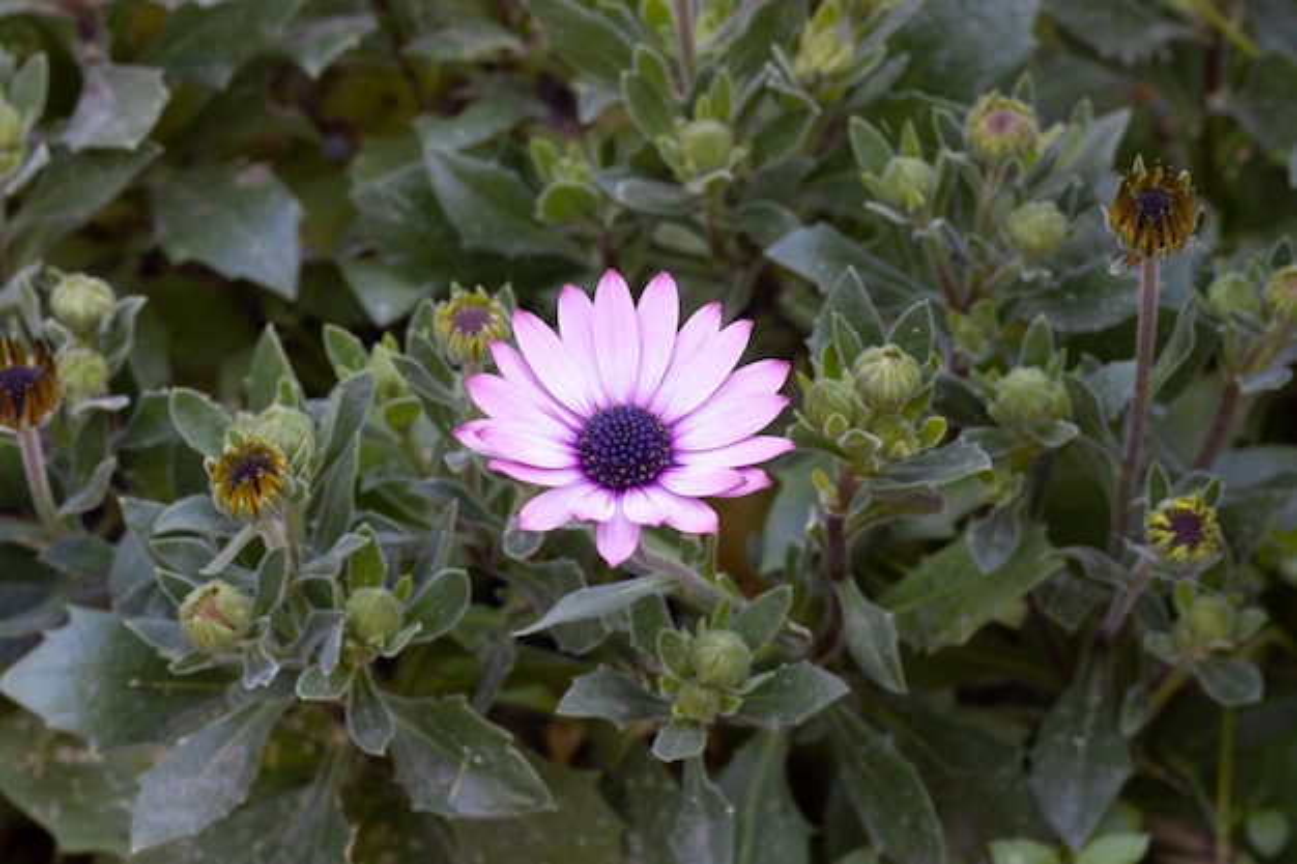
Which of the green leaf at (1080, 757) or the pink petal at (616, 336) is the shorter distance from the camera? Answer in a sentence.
Of the green leaf at (1080, 757) and the pink petal at (616, 336), the one in front from the camera's view is the pink petal.
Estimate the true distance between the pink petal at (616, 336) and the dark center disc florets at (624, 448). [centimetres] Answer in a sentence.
Measured point to point, the pink petal at (616, 336) and the dark center disc florets at (624, 448) are 2.3 centimeters apart.
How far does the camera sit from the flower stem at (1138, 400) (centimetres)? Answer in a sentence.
The scene depth at the flower stem at (1138, 400) is 47.2 centimeters.
